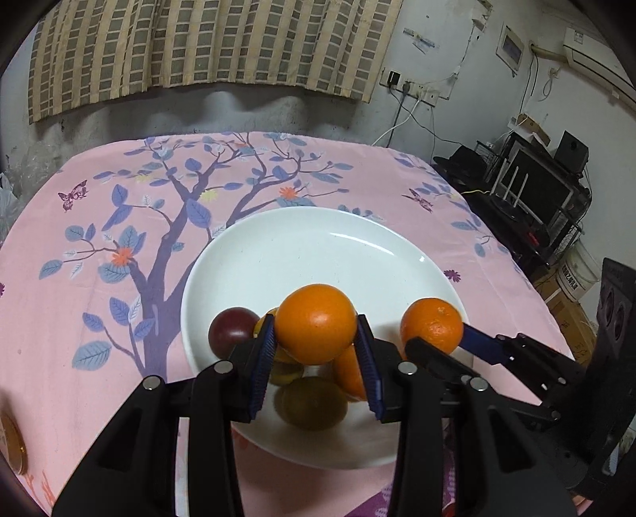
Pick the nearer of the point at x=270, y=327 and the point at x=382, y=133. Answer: Should be the point at x=270, y=327.
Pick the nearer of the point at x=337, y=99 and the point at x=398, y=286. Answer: Should be the point at x=398, y=286.
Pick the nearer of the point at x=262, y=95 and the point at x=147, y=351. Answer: Should be the point at x=147, y=351.
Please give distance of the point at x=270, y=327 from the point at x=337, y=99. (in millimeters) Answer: The distance is about 1003 mm.
